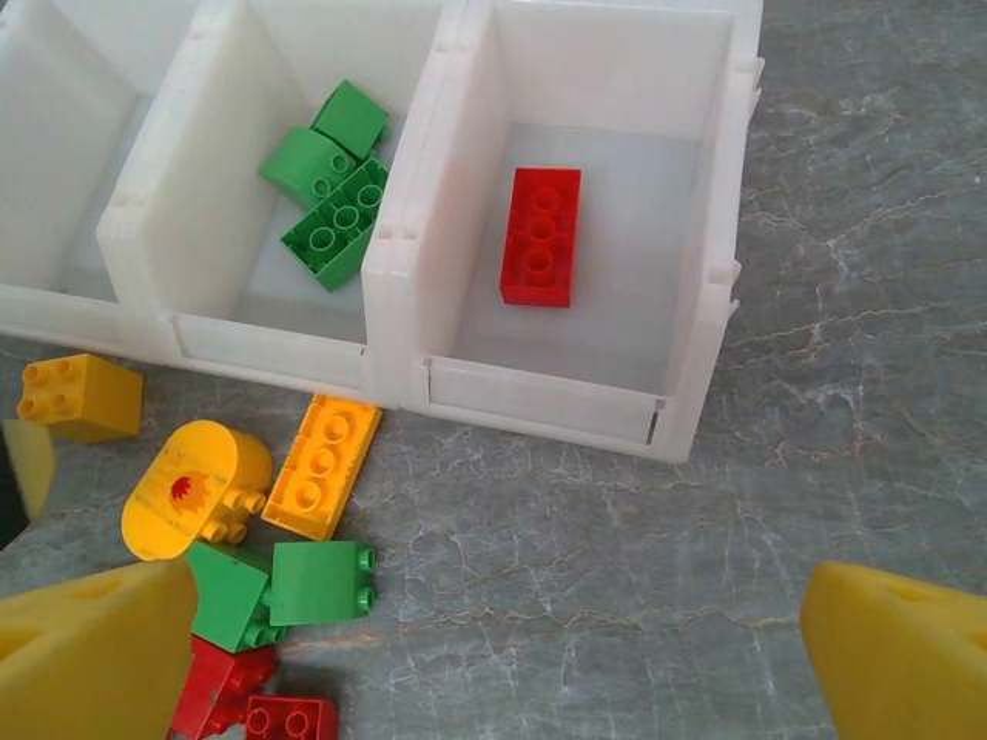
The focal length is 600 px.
Which way should the green brick near 324,586 slide to reach the nearer side edge of the photo, right or left? left
Trimming the image from the top edge downward, which of the green brick near 324,586 or the orange-yellow brick near 320,470 stays visible longer? the green brick
